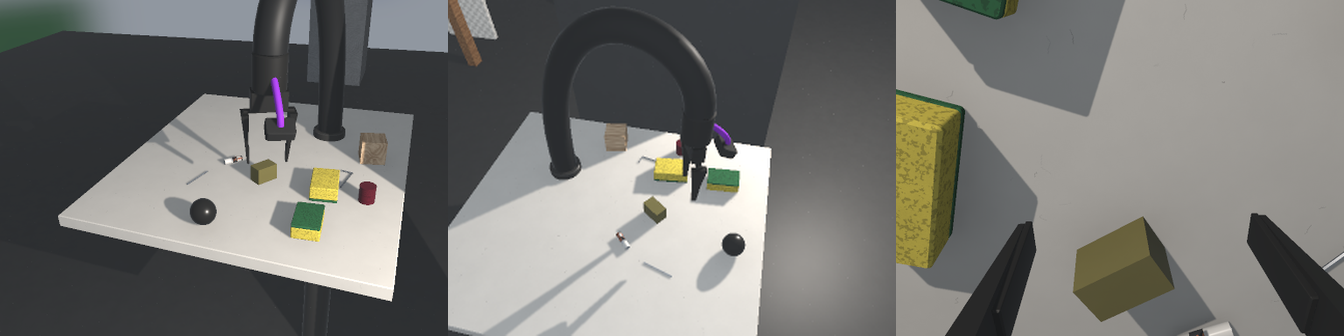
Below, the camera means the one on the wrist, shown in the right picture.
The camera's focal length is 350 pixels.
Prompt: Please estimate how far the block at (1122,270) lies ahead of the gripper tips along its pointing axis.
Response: 6.0cm.

